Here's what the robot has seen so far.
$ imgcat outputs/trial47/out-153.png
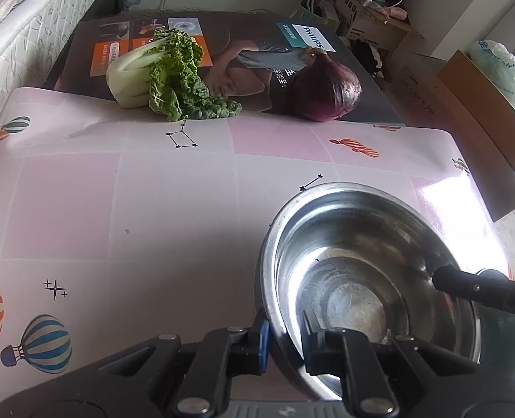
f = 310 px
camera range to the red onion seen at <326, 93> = 36.5 cm
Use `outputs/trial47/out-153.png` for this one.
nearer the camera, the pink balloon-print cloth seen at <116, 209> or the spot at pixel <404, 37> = the pink balloon-print cloth seen at <116, 209>
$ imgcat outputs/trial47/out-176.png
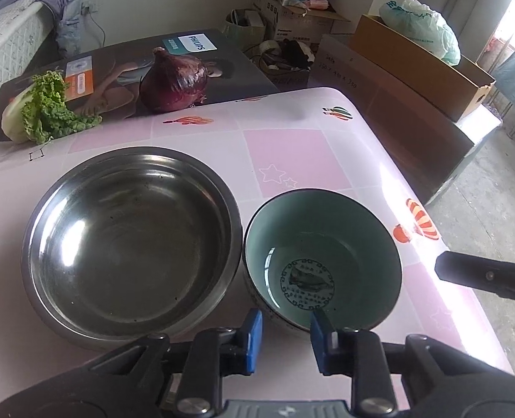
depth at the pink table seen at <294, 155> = 34.3 cm
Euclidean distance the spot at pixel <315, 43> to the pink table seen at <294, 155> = 128.7 cm
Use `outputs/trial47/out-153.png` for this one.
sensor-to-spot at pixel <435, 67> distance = 78.0 cm
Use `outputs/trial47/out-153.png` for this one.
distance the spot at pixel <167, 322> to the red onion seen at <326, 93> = 31.6 cm
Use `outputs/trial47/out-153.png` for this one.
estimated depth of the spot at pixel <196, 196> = 25.3 cm
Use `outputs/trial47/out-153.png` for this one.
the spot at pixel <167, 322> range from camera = 19.7 cm
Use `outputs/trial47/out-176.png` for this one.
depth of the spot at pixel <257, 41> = 132.7 cm
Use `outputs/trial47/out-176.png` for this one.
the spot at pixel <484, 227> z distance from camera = 103.6 cm
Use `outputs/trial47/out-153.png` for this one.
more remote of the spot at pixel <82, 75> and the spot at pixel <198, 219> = the spot at pixel <82, 75>
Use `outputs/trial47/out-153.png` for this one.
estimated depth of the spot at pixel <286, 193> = 27.4 cm
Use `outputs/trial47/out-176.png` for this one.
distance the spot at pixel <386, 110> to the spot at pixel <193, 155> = 68.3 cm
